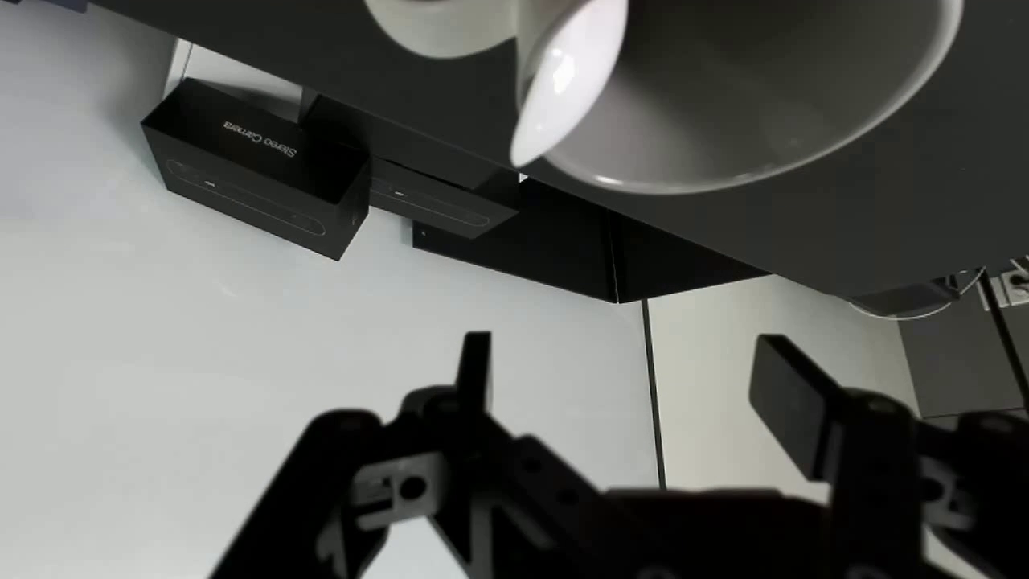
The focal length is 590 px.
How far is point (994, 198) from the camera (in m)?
0.456
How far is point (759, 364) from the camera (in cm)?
16.1
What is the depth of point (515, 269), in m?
0.914
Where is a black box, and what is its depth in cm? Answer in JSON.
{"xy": [280, 178], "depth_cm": 56.7}
